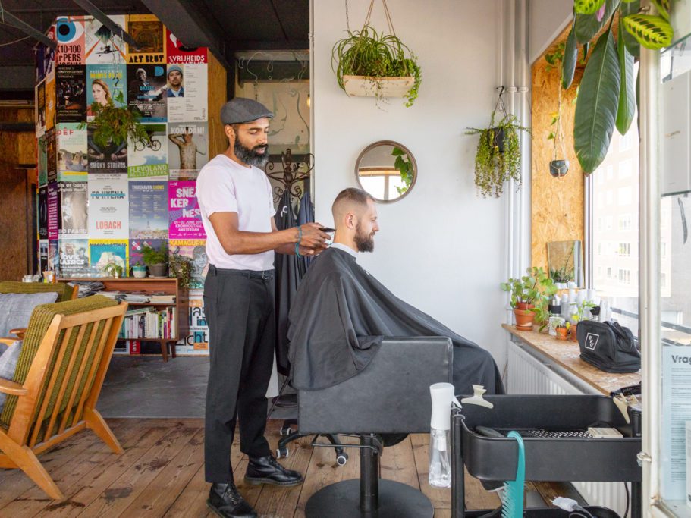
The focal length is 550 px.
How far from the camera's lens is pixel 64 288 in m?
3.42

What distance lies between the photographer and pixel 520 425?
4.31ft

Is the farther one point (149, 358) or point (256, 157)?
point (149, 358)

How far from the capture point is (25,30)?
14.5 ft

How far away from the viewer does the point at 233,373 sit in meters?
2.14

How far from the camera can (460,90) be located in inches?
126

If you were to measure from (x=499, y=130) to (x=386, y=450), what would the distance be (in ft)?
5.92

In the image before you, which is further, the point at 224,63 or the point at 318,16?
the point at 224,63

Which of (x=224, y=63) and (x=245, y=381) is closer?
(x=245, y=381)

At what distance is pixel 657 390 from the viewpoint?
3.30 feet

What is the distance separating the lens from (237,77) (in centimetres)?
608

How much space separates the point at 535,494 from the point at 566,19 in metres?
2.06

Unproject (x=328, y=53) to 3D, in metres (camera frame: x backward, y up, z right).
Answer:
(-3.23, 1.20, -0.10)

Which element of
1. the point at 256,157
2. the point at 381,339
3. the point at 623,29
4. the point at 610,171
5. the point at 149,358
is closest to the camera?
the point at 623,29

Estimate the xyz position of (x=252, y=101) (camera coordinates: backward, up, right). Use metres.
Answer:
(-2.29, 0.66, -0.39)

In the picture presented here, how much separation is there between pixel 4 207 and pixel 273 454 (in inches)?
261

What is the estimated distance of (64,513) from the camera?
2145 millimetres

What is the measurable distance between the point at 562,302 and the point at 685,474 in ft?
6.30

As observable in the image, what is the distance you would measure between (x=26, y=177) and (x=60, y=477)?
262 inches

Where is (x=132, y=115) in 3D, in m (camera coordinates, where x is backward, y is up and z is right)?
(-5.24, 1.37, -2.04)

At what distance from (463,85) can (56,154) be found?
414 centimetres

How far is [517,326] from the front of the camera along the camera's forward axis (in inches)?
117

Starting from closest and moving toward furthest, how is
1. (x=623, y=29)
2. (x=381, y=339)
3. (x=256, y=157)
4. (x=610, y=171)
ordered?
(x=623, y=29) → (x=381, y=339) → (x=256, y=157) → (x=610, y=171)
